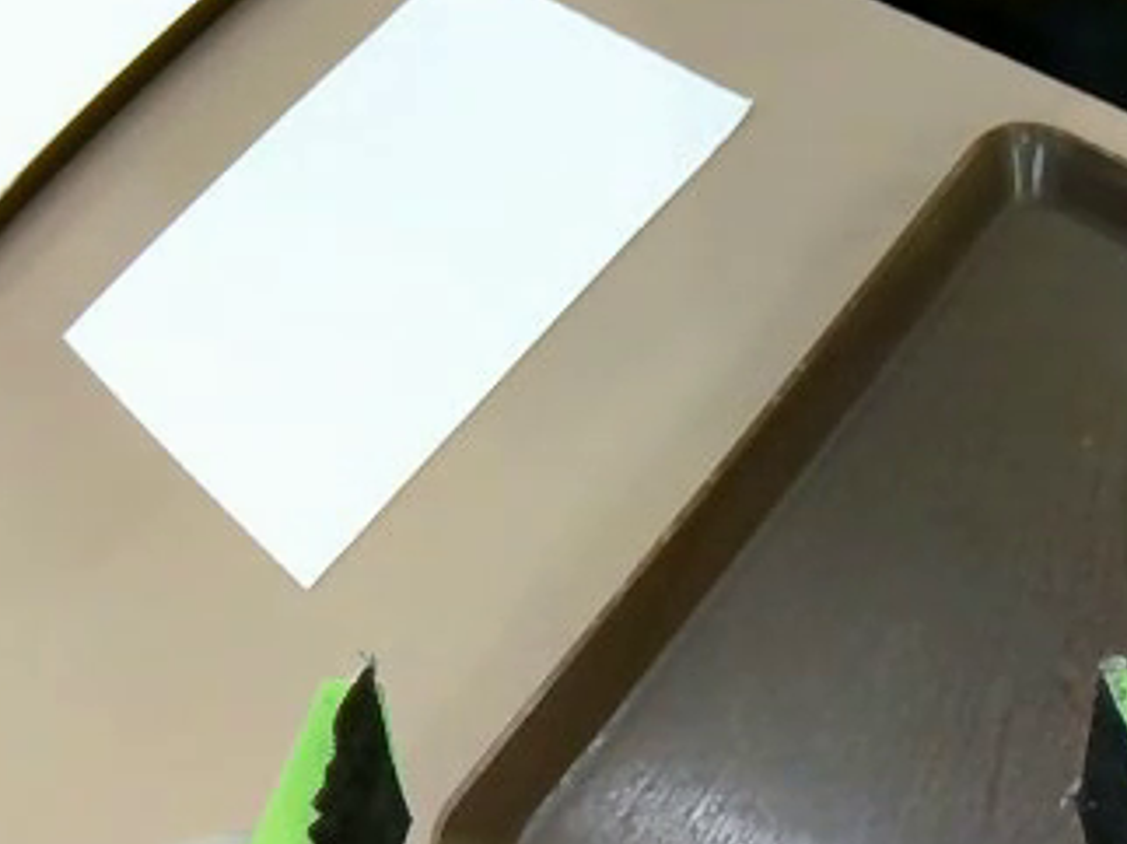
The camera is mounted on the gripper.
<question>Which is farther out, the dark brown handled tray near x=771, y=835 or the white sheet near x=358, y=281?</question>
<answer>white sheet</answer>
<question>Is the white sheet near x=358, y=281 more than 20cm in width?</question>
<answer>Yes</answer>
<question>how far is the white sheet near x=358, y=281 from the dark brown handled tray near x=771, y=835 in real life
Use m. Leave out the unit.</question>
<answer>0.333</answer>
